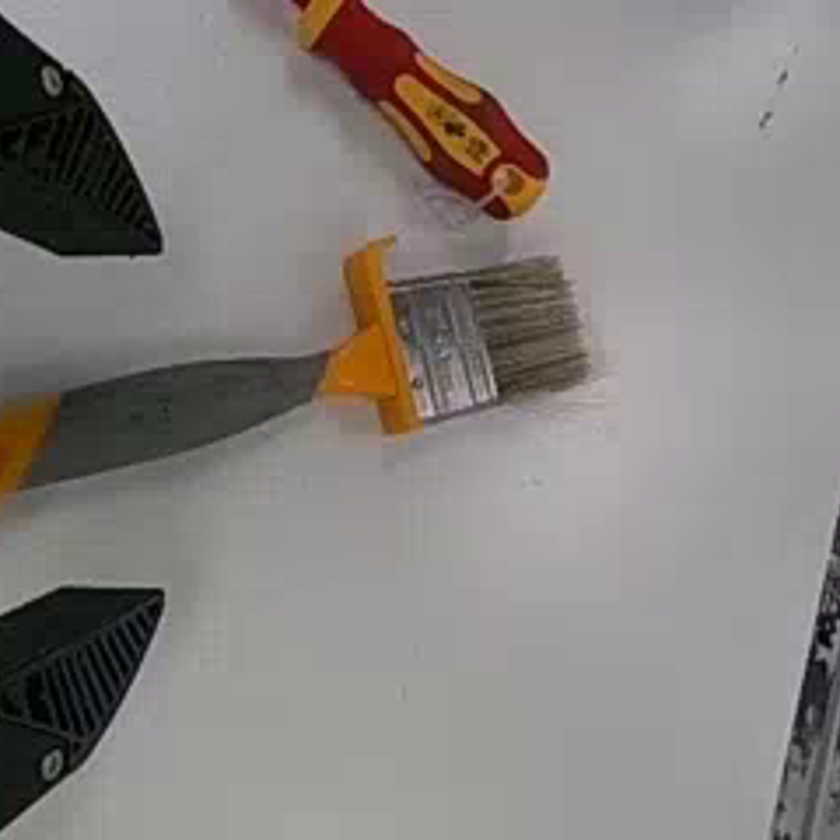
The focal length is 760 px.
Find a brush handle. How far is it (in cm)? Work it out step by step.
Location: (138, 418)
Edges: (98, 388), (117, 466)
Span in the image = sqrt((117 - 98)^2 + (466 - 388)^2) = 80 px
Real span ≈ 2.1 cm
Depth = focal length * real span / span in the image = 760 * 2.1 / 80 = 19.9 cm
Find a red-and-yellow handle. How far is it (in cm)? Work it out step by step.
Location: (449, 117)
Edges: (393, 124), (447, 70)
Span in the image = sqrt((447 - 393)^2 + (124 - 70)^2) = 76 px
Real span ≈ 2.6 cm
Depth = focal length * real span / span in the image = 760 * 2.6 / 76 = 26.0 cm
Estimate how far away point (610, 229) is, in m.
0.34
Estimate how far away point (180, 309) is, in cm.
22.7
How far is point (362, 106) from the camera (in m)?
0.27
